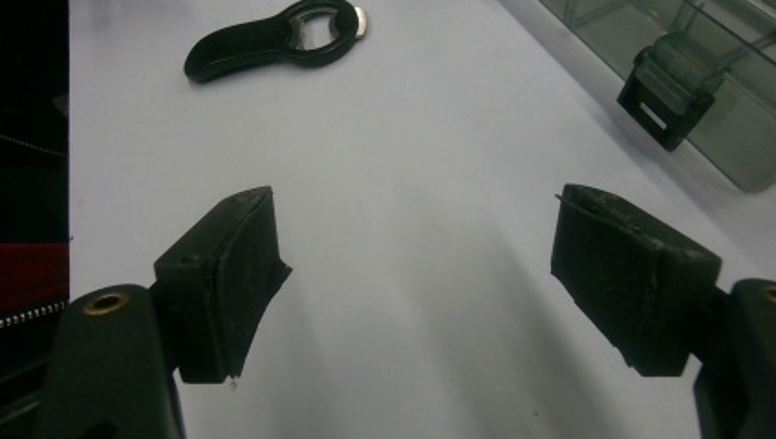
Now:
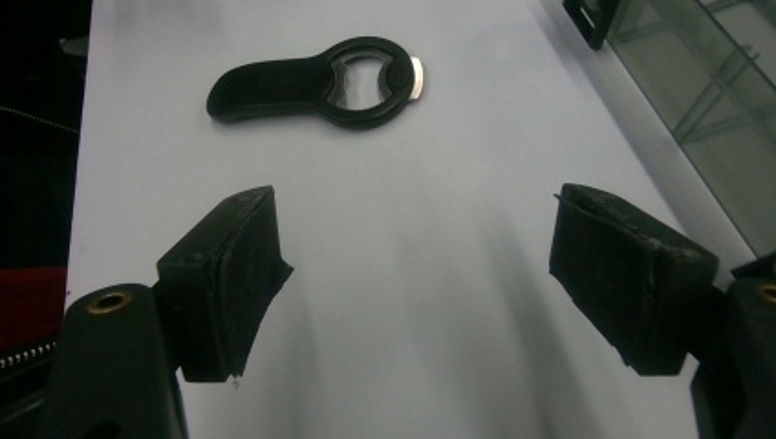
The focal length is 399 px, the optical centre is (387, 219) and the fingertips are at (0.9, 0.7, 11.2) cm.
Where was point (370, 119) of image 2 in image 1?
[325, 54]
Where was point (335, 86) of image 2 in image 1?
[294, 36]
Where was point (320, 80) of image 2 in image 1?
[280, 32]
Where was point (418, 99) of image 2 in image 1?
[363, 35]
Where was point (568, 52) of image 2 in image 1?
out of view
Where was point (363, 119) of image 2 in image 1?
[319, 54]
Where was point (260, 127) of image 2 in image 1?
[233, 80]
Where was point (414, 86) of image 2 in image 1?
[359, 26]
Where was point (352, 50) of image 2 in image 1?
[305, 8]
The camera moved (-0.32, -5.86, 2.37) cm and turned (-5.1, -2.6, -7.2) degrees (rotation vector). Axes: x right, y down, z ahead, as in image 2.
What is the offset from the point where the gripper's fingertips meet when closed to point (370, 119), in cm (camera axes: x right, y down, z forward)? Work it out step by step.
In image 1: (325, 54)
Lens distortion: small
With the camera's turn undone = (325, 54) rotated by (5.1, 2.6, 7.2) degrees = (365, 6)
Shift in y = 6 − 119 = -113 px
Pixels from centre = 6 − 219 = -213 px
Depth = (focal length × move down − pixels from centre × move ahead) / shift = (399 × (-5.86) − (-213) × 2.37) / (-113) = (-2338.14 − (-504.81)) / (-113) = -1833.33 / (-113) = 16.2 cm
Right of the camera = (x − centre x) × depth / focal length = (370 − 387) × 16.2 / 399 = -0.7 cm
Down from the camera = (y − centre y) × depth / focal length = (119 − 219) × 16.2 / 399 = -4.1 cm
Offset = (right, down, depth) − fingertips = (-0.7, -4.1, 16.2) − (0.9, 0.7, 11.2) = (-1.6, -4.8, 5.0) cm
Between the fingers? no
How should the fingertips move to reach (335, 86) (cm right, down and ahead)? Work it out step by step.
In image 1: (294, 36)
Lens distortion: small
With the camera's turn undone = (294, 36) rotated by (5.1, 2.6, 7.2) degrees = (336, -17)
Shift in y = -17 − 86 = -103 px
Pixels from centre = -17 − 219 = -236 px
Depth = (focal length × move down − pixels from centre × move ahead) / shift = (399 × (-5.86) − (-236) × 2.37) / (-103) = (-2338.14 − (-559.32)) / (-103) = -1778.82 / (-103) = 17.3 cm
Right of the camera = (x − centre x) × depth / focal length = (335 − 387) × 17.3 / 399 = -2.3 cm
Down from the camera = (y − centre y) × depth / focal length = (86 − 219) × 17.3 / 399 = -5.8 cm
Offset = (right, down, depth) − fingertips = (-2.3, -5.8, 17.3) − (0.9, 0.7, 11.2) = (-3.2, -6.5, 6.1) cm
Between the fingers? no
